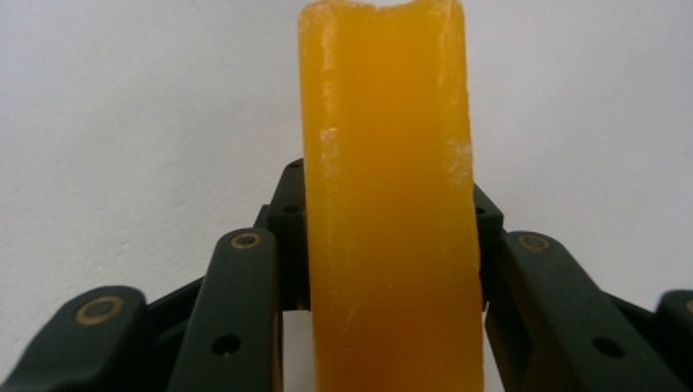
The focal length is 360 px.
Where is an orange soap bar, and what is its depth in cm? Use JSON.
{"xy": [393, 249], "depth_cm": 7.2}
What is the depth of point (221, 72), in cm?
12.8
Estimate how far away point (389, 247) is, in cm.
7.2
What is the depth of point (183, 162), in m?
0.127
